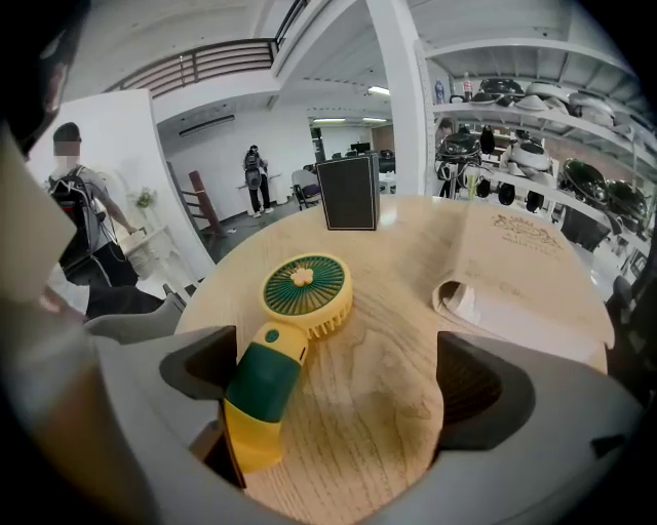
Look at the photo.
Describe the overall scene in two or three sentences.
A gripper reaches over a light wooden table in a white-walled indoor workspace. Shelves full of equipment stand on the right, and an upper level with a railing is visible at the top left. Two people are in the background, one on the left and one standing further away.

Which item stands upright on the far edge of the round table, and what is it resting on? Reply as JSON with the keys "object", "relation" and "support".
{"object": "dark rectangular box-like item", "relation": "on", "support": "wooden table"}

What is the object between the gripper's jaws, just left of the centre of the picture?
A handheld fan

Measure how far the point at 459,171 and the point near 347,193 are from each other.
~43.9 inches

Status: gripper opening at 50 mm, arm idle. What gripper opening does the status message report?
50 mm

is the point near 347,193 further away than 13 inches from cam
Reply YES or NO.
NO

